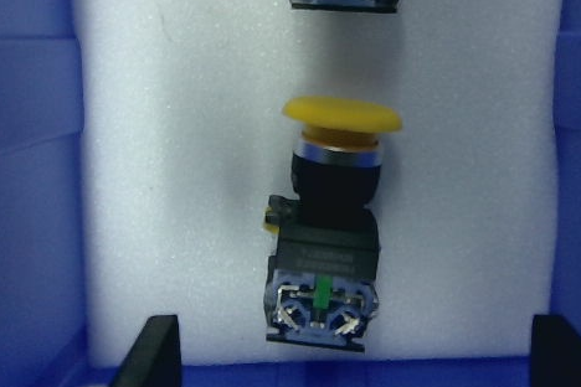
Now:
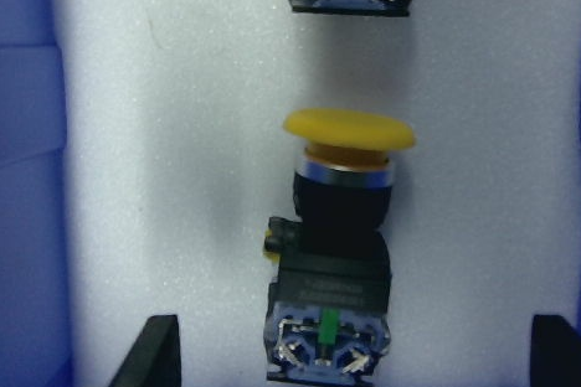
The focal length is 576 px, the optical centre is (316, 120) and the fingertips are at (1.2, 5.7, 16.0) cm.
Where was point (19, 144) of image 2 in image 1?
[36, 128]
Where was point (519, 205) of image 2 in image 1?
[498, 185]
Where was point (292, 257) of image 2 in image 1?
[290, 229]
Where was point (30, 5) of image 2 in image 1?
[51, 1]
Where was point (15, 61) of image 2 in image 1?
[35, 52]
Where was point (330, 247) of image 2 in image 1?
[324, 221]
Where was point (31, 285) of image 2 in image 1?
[49, 257]
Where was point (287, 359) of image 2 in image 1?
[285, 322]
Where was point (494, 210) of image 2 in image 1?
[475, 190]
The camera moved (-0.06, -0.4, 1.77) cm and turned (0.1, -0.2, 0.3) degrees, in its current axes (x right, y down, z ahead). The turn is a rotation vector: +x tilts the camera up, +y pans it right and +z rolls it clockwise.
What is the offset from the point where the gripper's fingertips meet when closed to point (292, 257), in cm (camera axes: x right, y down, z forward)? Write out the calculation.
Same point in image 1: (290, 229)
Lens distortion: small
Without the rotation = (290, 229) rotated by (-0.1, 0.2, -0.3) degrees = (293, 230)
Shift in y = 230 - 257 = -27 px
Pixels from centre = 230 - 120 = 110 px
Depth = (focal length * move down - pixels from centre * move ahead) / shift = (576 * (-0.4) - 110 * 1.77) / (-27) = (-230.4 - 194.7) / (-27) = -425.1 / (-27) = 15.7 cm
Right of the camera = (x - centre x) * depth / focal length = (292 - 316) * 15.7 / 576 = -0.7 cm
Down from the camera = (y - centre y) * depth / focal length = (257 - 120) * 15.7 / 576 = 3.7 cm
From the fingertips = (right, down, depth) - fingertips = (-0.7, 3.7, 15.7) - (1.2, 5.7, 16.0) = (-1.9, -2.0, -0.3) cm
Between the fingers? no
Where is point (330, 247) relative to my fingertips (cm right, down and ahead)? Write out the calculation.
Same point in image 1: (324, 221)
Lens distortion: small
Without the rotation = (324, 221) rotated by (-0.1, 0.2, -0.3) degrees = (327, 222)
Shift in y = 222 - 247 = -25 px
Pixels from centre = 222 - 120 = 102 px
Depth = (focal length * move down - pixels from centre * move ahead) / shift = (576 * (-0.4) - 102 * 1.77) / (-25) = (-230.4 - 180.54) / (-25) = -410.94 / (-25) = 16.4 cm
Right of the camera = (x - centre x) * depth / focal length = (330 - 316) * 16.4 / 576 = 0.4 cm
Down from the camera = (y - centre y) * depth / focal length = (247 - 120) * 16.4 / 576 = 3.6 cm
From the fingertips = (right, down, depth) - fingertips = (0.4, 3.6, 16.4) - (1.2, 5.7, 16.0) = (-0.8, -2.1, 0.4) cm
Between the fingers? no
